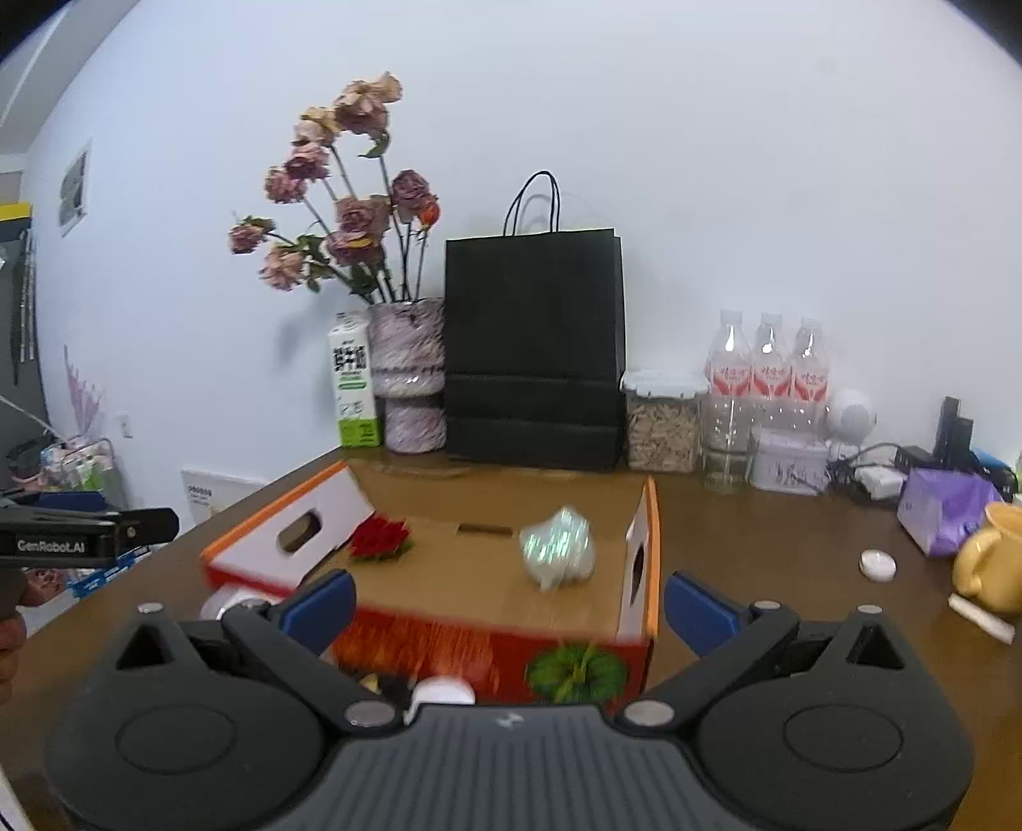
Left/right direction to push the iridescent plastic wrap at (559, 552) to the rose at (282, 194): left.
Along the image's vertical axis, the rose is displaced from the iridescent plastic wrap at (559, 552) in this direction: up.
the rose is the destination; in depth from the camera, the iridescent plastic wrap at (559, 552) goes farther
